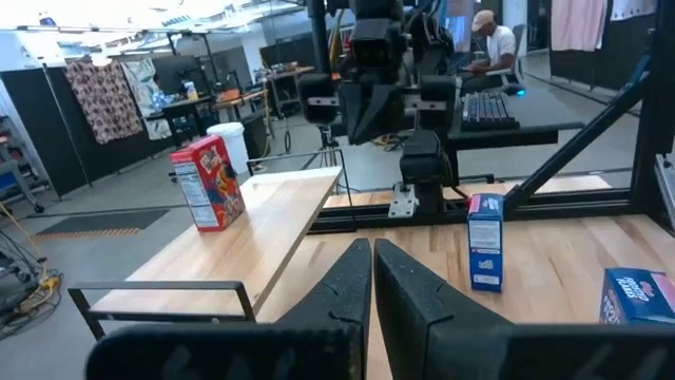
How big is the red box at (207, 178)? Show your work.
True size ≈ 12.3 cm
Opposite edges: (194, 143), (225, 226)
Size in the image = sqrt((225 - 194)^2 + (226 - 143)^2) = 89 px
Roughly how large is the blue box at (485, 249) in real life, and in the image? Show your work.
True size ≈ 13.5 cm
Opposite edges: (485, 193), (485, 289)
Size in the image = 289 - 193 = 96 px
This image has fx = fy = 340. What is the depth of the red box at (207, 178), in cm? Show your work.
Depth = focal length * true size / size in the image = 340 * 12.3 / 89 = 47.0 cm
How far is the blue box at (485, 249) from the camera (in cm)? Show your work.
Depth = focal length * true size / size in the image = 340 * 13.5 / 96 = 47.8 cm
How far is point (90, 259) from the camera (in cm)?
276.8
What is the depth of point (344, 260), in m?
0.087
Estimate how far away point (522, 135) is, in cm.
95.1
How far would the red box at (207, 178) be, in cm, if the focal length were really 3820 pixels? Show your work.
Depth = focal length * true size / size in the image = 3820 * 12.3 / 89 = 527.9 cm
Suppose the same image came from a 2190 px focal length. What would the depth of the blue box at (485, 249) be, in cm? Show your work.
Depth = focal length * true size / size in the image = 2190 * 13.5 / 96 = 308.0 cm
